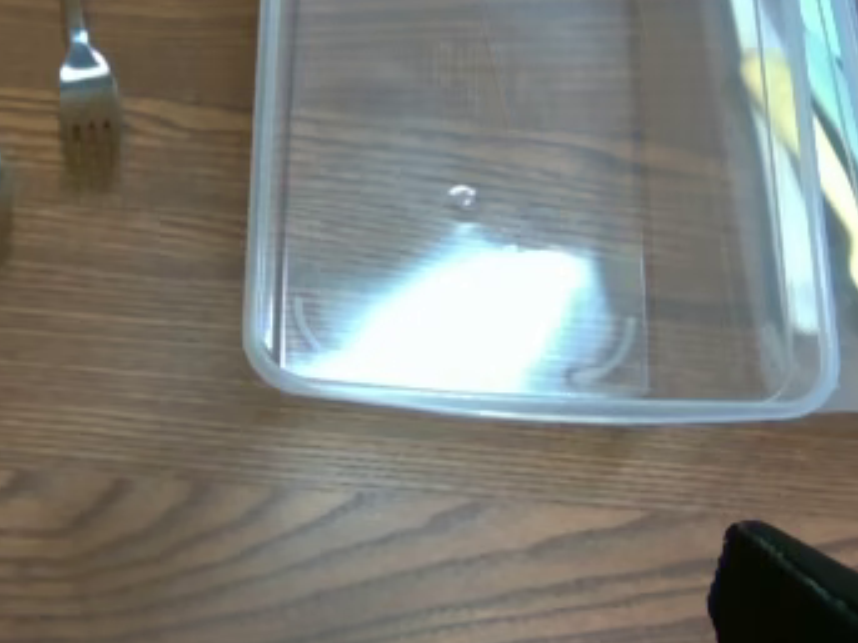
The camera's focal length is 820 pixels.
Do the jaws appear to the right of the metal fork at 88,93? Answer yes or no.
yes
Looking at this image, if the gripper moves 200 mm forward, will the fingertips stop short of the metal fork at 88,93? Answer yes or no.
yes
